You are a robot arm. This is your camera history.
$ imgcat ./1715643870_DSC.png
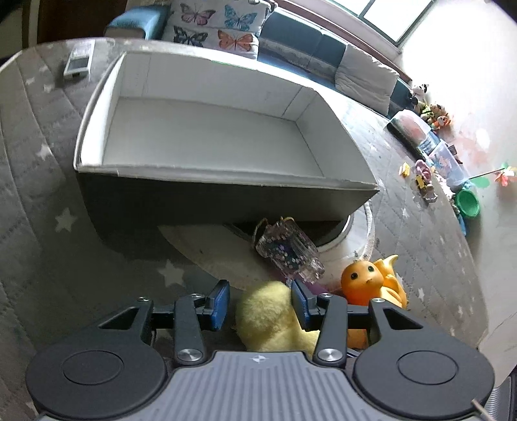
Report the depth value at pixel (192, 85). about 25.4 cm
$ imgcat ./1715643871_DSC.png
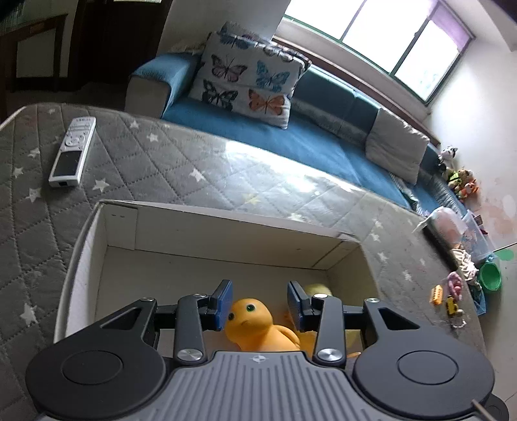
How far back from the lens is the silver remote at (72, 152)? about 24.1 cm
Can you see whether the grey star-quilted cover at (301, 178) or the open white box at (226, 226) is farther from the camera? the grey star-quilted cover
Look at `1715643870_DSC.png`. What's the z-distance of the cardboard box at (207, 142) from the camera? about 25.0 cm
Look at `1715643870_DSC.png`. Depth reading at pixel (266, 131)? about 30.8 cm
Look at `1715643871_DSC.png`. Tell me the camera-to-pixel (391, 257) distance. about 39.7 cm
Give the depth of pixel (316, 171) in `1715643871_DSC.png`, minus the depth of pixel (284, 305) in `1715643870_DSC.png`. 33.3 cm
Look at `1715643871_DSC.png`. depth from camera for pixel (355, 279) about 26.1 cm
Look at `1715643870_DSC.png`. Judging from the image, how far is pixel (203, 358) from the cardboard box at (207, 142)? about 23.4 cm
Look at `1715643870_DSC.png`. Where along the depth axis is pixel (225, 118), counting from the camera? about 28.6 cm
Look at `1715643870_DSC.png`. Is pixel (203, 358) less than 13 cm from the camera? yep
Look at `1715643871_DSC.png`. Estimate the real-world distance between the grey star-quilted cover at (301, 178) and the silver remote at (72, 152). about 37.9 cm
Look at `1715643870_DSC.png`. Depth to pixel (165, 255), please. about 17.9 cm
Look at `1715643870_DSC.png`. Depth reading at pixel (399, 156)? about 51.1 cm
